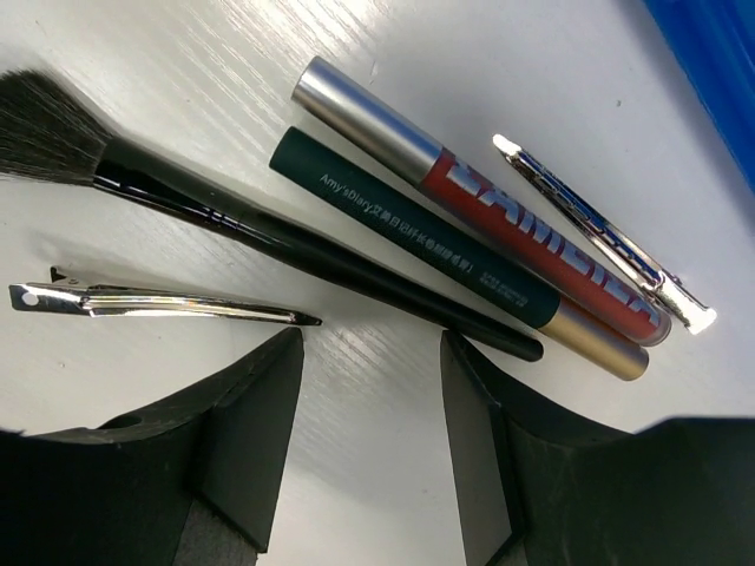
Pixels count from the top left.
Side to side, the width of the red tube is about 13 millimeters.
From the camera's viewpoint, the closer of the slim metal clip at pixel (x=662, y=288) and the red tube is the red tube.
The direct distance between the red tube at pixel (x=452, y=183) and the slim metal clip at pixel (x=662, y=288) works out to 82 millimeters.
